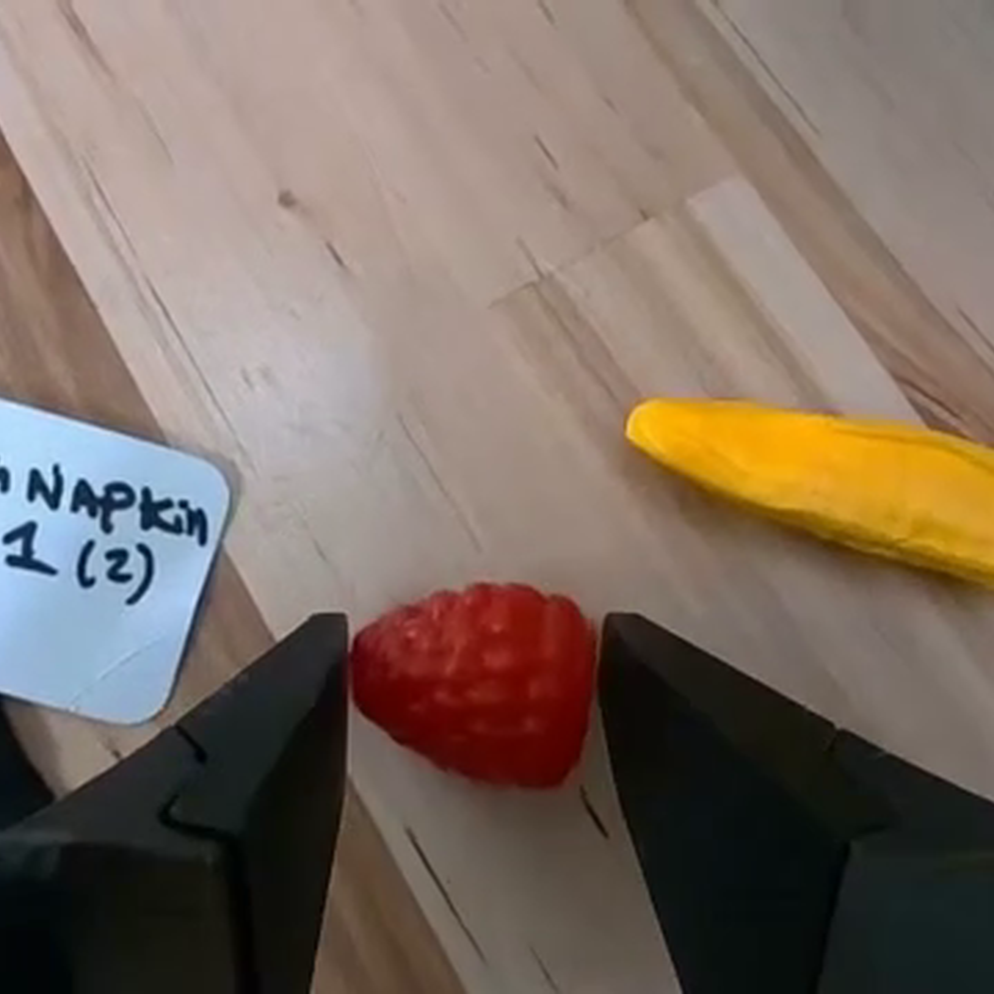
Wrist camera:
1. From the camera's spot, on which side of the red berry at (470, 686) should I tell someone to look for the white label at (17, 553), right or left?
Left
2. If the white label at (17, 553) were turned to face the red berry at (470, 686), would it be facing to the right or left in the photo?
Right
